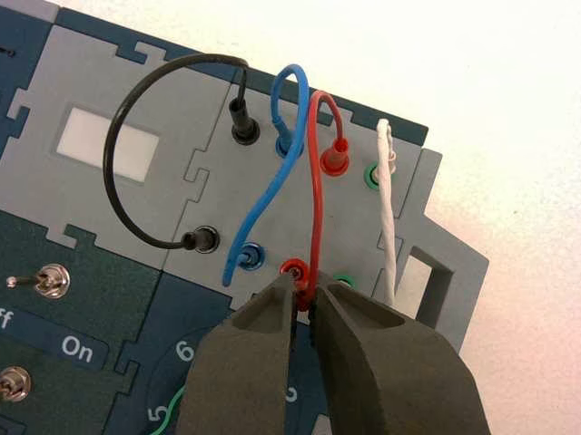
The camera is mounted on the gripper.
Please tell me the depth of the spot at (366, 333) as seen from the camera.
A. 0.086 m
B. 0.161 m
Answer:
A.
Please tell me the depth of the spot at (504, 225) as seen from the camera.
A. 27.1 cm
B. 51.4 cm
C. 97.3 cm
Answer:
A.
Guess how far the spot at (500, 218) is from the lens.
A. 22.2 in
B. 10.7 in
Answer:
B.
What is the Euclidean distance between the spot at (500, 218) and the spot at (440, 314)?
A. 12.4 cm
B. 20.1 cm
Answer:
A.
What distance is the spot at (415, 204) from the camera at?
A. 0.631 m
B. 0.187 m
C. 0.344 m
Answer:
B.
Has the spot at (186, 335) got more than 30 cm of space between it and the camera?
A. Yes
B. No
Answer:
B.
